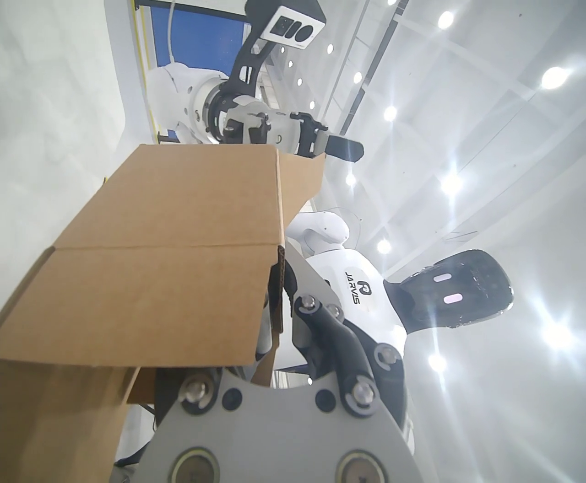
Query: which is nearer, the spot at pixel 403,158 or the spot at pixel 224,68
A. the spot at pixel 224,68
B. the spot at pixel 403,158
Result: A. the spot at pixel 224,68
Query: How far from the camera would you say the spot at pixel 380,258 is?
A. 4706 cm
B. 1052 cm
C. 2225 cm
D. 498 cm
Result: D. 498 cm
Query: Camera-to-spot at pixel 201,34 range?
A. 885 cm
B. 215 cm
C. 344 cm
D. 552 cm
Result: B. 215 cm
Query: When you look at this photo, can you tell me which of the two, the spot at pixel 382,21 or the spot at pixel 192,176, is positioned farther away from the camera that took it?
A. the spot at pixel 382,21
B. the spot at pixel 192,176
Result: A. the spot at pixel 382,21
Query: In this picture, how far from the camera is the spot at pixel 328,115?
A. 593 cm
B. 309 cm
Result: A. 593 cm
